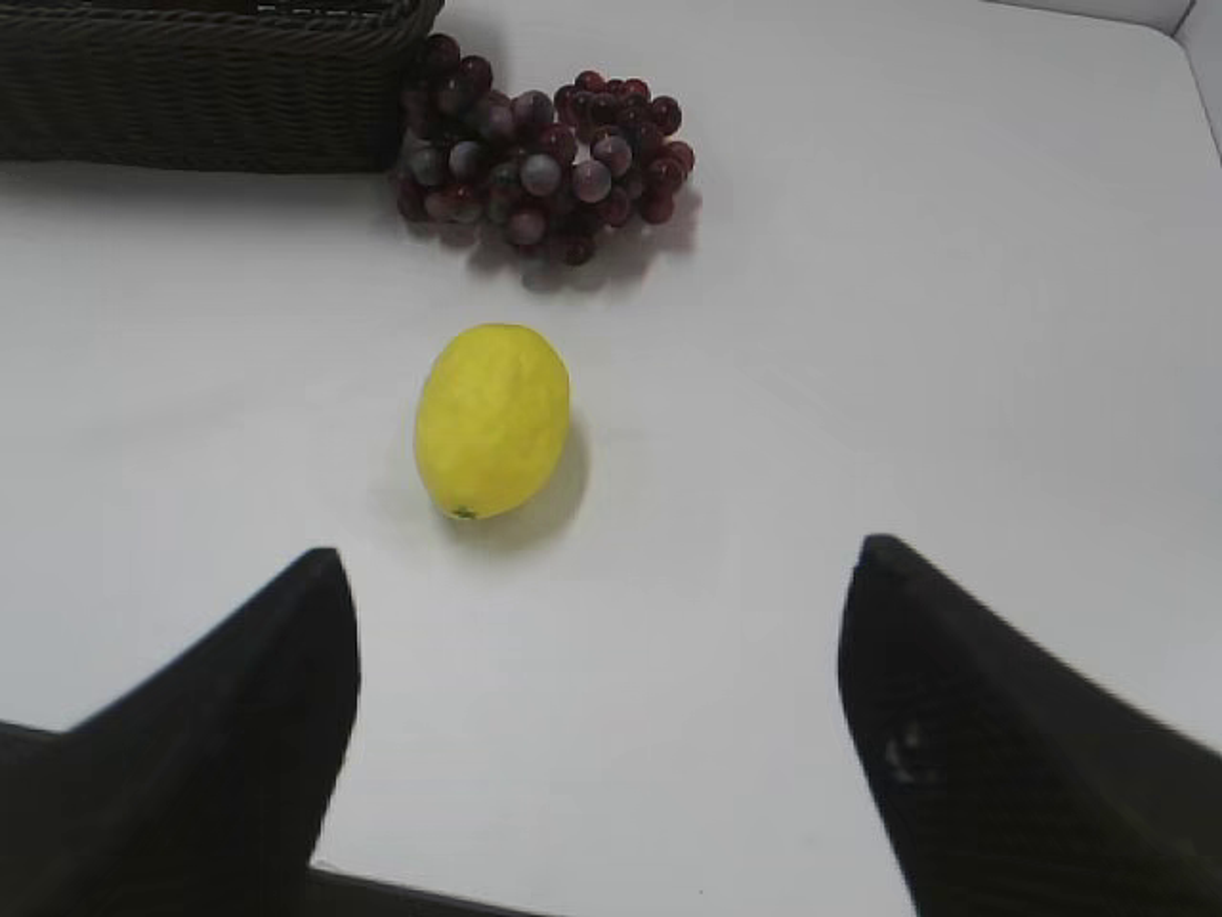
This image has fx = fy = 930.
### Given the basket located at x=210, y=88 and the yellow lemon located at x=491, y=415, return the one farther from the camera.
basket

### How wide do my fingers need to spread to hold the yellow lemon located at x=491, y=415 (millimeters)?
58

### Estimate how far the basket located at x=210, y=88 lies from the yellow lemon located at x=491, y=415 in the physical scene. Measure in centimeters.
21.7

